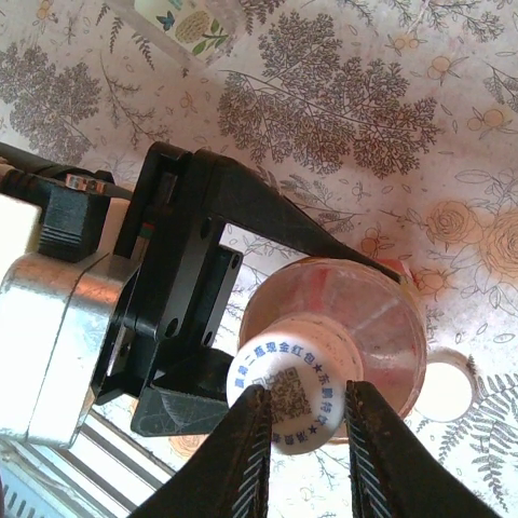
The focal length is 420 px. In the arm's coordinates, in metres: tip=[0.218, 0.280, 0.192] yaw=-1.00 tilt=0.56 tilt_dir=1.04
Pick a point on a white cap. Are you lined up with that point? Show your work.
White cap: at (290, 392)
Spot straight below the gripper: (310, 403)
Offset right in the image ~ -0.004 m
Offset up in the image ~ 0.003 m
Image right, in the arm's axes = (cos(yaw), sin(yaw)) = (cos(-1.00), sin(-1.00)) = (0.540, -0.841)
Image up, in the arm's axes = (-sin(yaw), cos(yaw)) = (0.841, 0.540)
Move = offset right * image right + offset up * image up = -0.004 * (0.540, -0.841) + 0.003 * (0.841, 0.540) = (0.000, 0.005) m
Goal = tip + move = (0.218, 0.280) + (0.000, 0.005) = (0.218, 0.285) m
Length of the move = sqrt(0.000**2 + 0.005**2) = 0.005 m
Lined up (within 0.02 m)? 0.005 < 0.02, so yes
